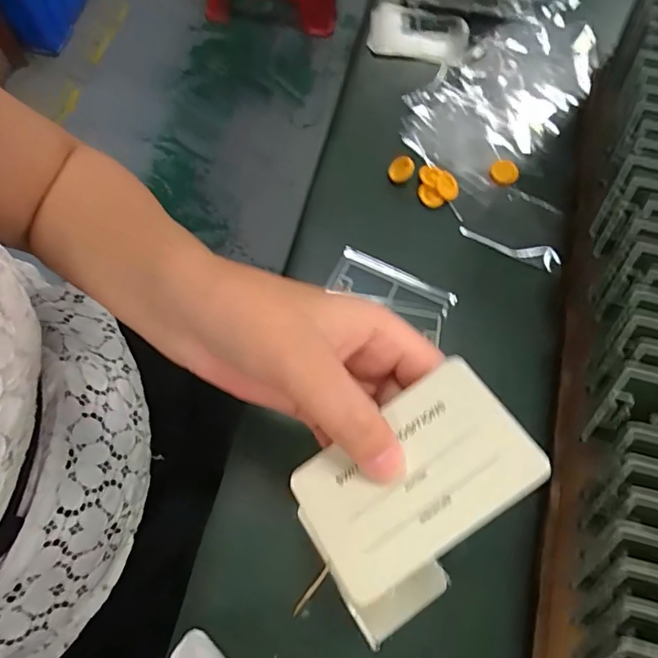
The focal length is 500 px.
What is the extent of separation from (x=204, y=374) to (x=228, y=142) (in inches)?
49.10

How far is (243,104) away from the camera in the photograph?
56.33 inches

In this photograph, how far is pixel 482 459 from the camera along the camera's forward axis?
18.0cm

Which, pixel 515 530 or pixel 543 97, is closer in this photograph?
pixel 515 530

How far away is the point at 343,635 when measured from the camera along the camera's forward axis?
300 mm

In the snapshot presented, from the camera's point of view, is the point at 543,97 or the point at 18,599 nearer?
the point at 18,599

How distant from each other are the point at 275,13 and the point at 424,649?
5.261 feet

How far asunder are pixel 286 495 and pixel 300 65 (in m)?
1.422

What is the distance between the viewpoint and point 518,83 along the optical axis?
44.1cm

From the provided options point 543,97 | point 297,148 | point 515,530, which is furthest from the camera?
point 297,148

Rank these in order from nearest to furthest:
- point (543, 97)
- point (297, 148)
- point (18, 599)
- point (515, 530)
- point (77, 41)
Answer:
point (515, 530) < point (18, 599) < point (543, 97) < point (297, 148) < point (77, 41)

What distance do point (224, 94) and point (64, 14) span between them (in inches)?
20.95

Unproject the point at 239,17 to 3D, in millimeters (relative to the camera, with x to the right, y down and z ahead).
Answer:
(-266, -926, 1472)

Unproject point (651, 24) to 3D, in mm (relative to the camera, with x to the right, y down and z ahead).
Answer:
(205, -193, 314)

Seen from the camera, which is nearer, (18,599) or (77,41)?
(18,599)

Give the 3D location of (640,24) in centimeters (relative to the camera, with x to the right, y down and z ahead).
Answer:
(20.5, -20.1, 32.7)

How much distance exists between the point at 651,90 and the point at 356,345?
24.8cm

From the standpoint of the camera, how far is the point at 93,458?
14.66 inches

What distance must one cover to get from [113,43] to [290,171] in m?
0.723

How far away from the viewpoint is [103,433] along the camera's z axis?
0.384 metres

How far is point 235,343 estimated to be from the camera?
19.5cm

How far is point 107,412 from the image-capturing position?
0.391 meters

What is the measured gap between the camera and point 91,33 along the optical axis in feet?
4.850
